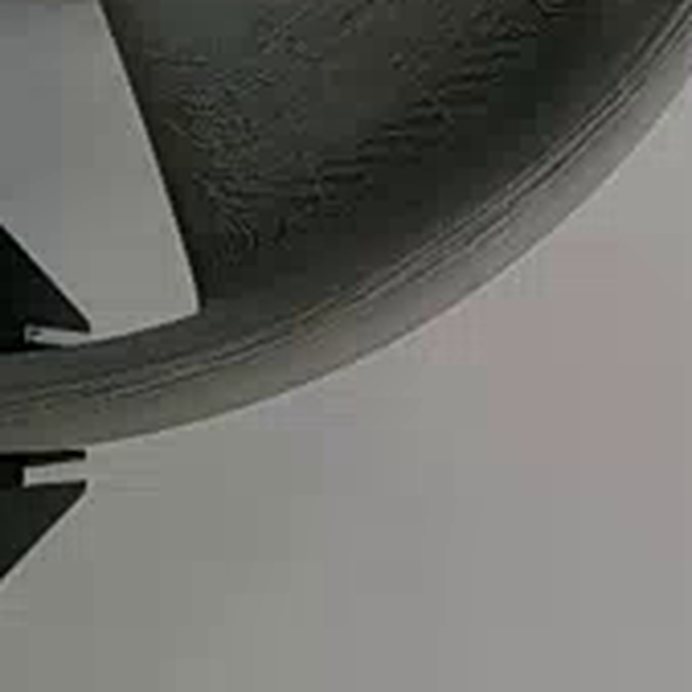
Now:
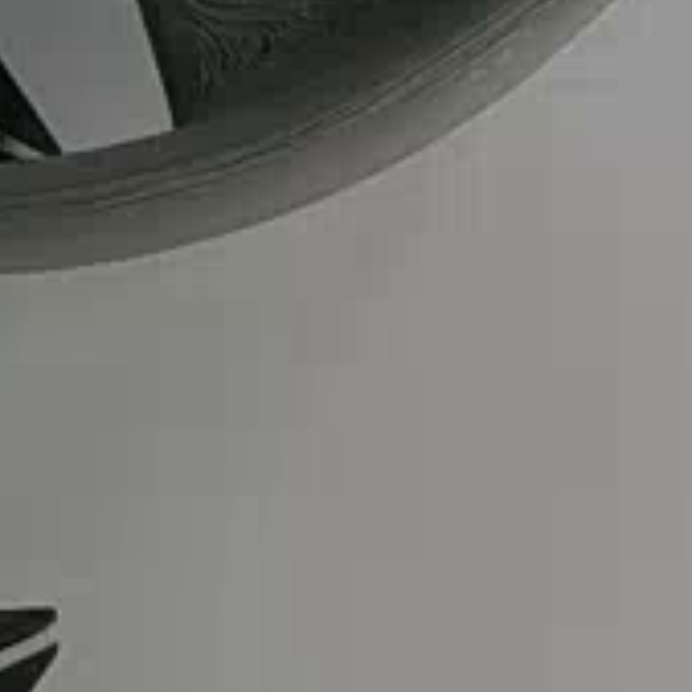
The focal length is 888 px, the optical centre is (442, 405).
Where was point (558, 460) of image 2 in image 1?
[523, 580]
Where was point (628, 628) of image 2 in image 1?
out of view
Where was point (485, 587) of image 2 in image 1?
[460, 687]
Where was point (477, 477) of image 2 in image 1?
[455, 592]
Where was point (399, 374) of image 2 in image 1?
[392, 506]
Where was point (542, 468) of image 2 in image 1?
[510, 587]
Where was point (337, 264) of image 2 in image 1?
[346, 416]
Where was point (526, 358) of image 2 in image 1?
[496, 495]
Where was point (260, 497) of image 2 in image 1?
[275, 604]
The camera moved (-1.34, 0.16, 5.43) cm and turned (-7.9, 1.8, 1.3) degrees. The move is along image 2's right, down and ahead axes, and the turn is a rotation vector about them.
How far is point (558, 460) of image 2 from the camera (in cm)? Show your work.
Same point in image 1: (523, 580)
Lens distortion: small
With the camera's turn undone = (523, 580) rotated by (7.9, -1.8, -1.3) degrees = (496, 454)
Parallax in x = 496 - 558 = -62 px
Pixels from centre = 496 - 442 = 54 px
Depth = (focal length × move right - pixels from centre × move ahead) / parallax = (888 × (-1.34) - 54 × 5.43) / (-62) = (-1189.92 - 293.22) / (-62) = -1483.14 / (-62) = 23.9 cm
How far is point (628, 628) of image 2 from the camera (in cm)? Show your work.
Same point in image 1: out of view, so can't triangulate
Depth ≈ 25.1 cm
